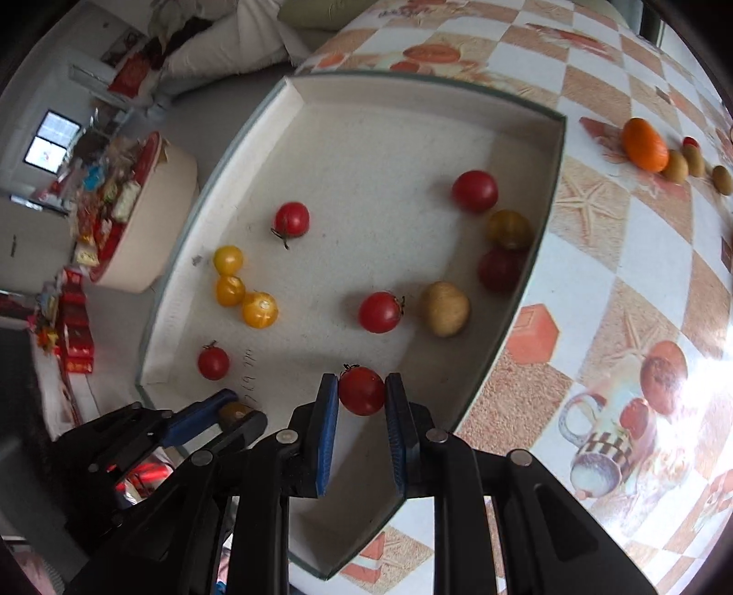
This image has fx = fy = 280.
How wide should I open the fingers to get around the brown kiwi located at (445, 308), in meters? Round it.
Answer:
About 0.02 meters across.
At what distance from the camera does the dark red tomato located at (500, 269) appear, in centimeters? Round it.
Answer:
Roughly 12 centimeters.
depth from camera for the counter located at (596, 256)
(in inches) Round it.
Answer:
Roughly 4 inches from the viewpoint.
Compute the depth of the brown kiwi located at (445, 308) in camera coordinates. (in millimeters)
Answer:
About 115 millimeters from the camera.
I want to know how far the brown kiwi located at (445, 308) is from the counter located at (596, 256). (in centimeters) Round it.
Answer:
approx 10 centimeters
